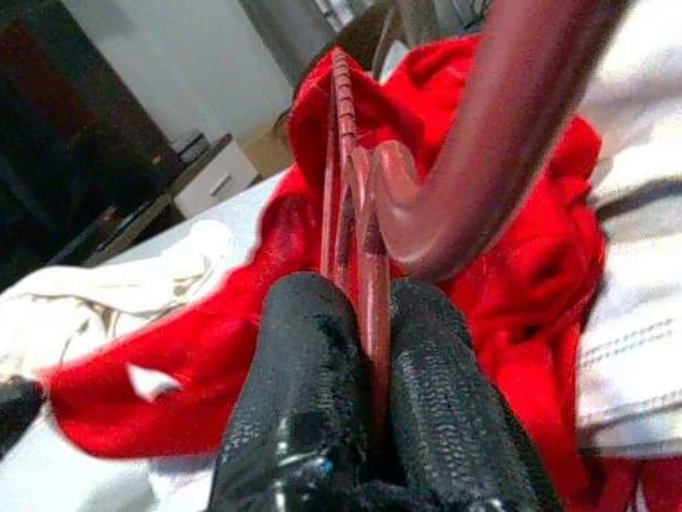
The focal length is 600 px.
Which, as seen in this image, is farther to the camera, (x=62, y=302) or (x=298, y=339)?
(x=62, y=302)

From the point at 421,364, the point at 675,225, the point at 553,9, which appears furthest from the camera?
the point at 675,225

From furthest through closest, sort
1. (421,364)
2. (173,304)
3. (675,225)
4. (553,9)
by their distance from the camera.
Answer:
1. (173,304)
2. (675,225)
3. (421,364)
4. (553,9)

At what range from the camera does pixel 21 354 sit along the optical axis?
681 millimetres

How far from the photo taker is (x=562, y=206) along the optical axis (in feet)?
0.791

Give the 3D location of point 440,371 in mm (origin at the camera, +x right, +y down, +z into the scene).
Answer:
(11, 13, 68)

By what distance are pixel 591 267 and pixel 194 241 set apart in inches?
27.80

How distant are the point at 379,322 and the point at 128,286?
2.321 feet

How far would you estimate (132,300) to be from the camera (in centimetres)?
70.5

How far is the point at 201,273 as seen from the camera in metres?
0.725

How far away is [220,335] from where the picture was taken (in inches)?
10.82

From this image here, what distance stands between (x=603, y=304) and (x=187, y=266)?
61.3cm

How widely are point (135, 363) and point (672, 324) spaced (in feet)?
0.747

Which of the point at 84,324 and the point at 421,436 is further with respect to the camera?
the point at 84,324

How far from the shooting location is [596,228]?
0.234 meters

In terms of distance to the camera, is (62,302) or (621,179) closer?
(621,179)

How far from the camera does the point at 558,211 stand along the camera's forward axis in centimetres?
23.7

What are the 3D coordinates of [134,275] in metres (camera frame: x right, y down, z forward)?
(-0.264, 0.024, 0.743)

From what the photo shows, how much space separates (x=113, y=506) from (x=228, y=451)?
15.72 inches

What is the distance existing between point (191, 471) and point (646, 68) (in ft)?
0.921

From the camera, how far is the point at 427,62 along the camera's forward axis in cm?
31.2

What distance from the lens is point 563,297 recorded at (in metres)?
0.222

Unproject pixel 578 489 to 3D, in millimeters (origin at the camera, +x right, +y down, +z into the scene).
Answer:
(72, 71, 185)
